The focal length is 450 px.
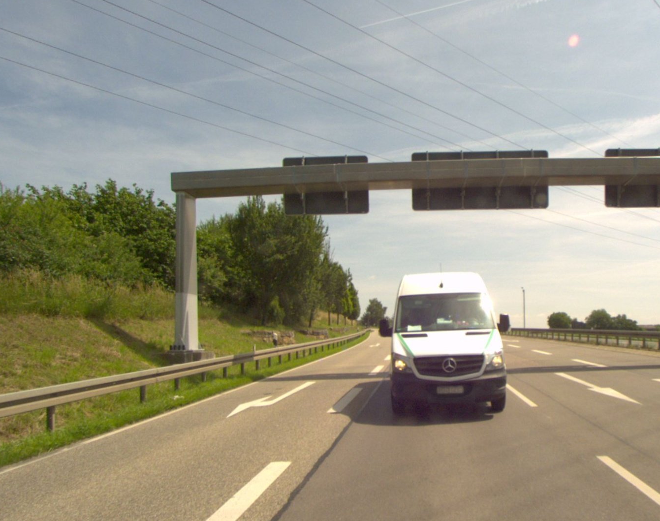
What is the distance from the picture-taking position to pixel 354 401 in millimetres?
9619

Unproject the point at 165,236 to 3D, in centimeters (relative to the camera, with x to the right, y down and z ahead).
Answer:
(-757, -96, 2451)

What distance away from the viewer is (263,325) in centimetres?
2904

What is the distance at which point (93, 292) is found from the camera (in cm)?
1792

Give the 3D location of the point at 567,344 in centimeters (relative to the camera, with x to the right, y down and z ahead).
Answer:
(1442, 490, 2441)

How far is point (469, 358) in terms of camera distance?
6.60 meters

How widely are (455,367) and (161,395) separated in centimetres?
876

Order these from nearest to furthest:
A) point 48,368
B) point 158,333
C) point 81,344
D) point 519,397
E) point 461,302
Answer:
1. point 461,302
2. point 519,397
3. point 48,368
4. point 81,344
5. point 158,333

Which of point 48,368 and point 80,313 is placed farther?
point 80,313

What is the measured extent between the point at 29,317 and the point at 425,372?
11.4 m

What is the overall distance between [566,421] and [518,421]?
76 cm

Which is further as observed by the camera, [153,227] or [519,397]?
[153,227]

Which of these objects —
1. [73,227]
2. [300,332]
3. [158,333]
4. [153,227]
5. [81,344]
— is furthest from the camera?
[300,332]

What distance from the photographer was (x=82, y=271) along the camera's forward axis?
666 inches

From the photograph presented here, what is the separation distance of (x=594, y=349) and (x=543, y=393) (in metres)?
14.2

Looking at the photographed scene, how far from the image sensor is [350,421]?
7579 mm

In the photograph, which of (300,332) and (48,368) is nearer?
(48,368)

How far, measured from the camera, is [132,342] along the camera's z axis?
1583 centimetres

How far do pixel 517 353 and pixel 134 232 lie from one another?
18831 millimetres

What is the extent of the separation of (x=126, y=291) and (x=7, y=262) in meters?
3.97

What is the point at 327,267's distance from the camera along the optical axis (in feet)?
124

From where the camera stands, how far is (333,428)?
23.5 ft

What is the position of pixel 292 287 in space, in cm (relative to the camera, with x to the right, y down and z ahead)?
(-187, 168, 2753)
